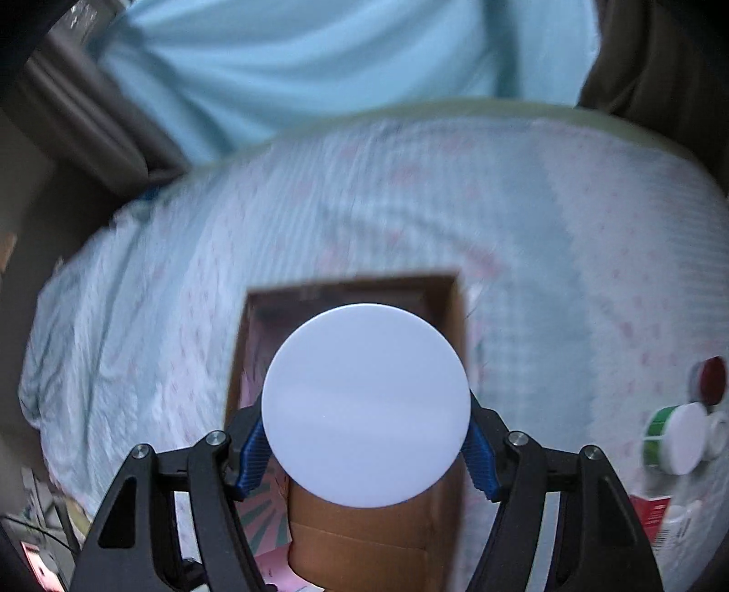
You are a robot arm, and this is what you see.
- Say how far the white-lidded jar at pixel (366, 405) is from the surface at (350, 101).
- 77.6 cm.
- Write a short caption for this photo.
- A gripper holds a round white-topped object above an open cardboard box on a patterned bed.
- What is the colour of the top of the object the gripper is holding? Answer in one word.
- White
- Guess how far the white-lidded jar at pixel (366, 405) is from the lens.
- 8.3 cm.
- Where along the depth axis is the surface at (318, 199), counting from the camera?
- 37.1 cm.
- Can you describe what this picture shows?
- Seen from above, a black two-fingered gripper grips a round object with a white top over an open cardboard box on a pale blue patterned bedspread, with a few small containers off to the right.
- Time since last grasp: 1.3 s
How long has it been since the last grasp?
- It has been 1.3 s since the last grasp.
